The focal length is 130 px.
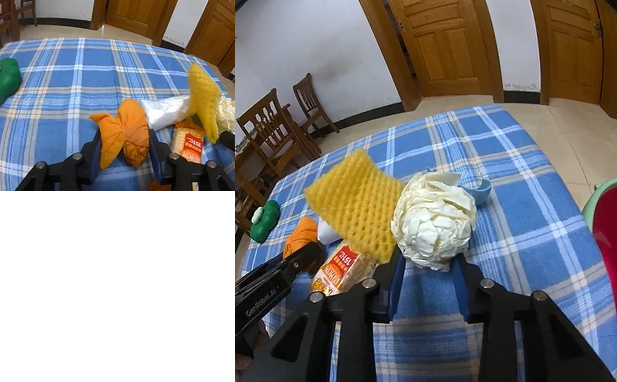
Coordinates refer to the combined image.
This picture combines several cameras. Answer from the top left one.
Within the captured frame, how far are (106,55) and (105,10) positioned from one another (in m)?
1.922

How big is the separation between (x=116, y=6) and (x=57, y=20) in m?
0.897

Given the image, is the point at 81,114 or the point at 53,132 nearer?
the point at 53,132

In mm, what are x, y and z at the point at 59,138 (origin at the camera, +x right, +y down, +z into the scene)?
(-60, 44, 118)

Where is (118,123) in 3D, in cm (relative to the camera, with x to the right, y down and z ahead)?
(0.1, 2.4, 11.1)

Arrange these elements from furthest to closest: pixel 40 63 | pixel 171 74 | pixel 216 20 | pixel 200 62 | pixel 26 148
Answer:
pixel 216 20
pixel 200 62
pixel 171 74
pixel 40 63
pixel 26 148

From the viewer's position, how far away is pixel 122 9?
1611 mm

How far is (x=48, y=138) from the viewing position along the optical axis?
0.116 m

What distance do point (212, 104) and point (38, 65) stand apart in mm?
256

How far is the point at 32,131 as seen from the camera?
11.5 centimetres

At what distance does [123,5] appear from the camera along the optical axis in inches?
61.33

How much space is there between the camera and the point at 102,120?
4.51 inches

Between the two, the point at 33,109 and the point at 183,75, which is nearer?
the point at 33,109

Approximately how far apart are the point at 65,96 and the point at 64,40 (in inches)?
6.20

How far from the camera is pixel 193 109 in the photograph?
0.430ft

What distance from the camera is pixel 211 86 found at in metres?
0.114

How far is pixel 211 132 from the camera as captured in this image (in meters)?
0.114

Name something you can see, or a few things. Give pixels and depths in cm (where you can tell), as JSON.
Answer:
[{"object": "crumpled orange net wrapper", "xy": [125, 138]}, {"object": "blue plaid tablecloth", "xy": [56, 86], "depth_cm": 16.2}, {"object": "white plastic bag", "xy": [165, 113], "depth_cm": 13.1}]
